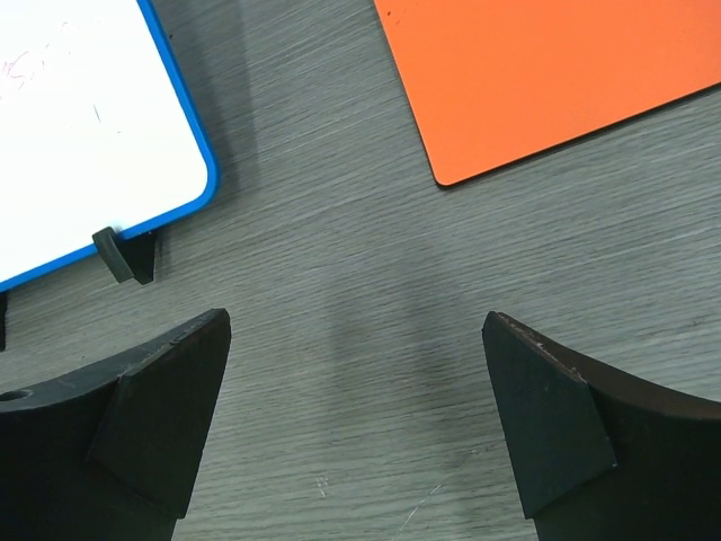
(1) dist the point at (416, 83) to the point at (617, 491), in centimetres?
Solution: 20.7 centimeters
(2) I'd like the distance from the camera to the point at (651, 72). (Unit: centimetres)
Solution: 19.7 centimeters
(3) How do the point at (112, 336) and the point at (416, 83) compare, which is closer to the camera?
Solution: the point at (416, 83)
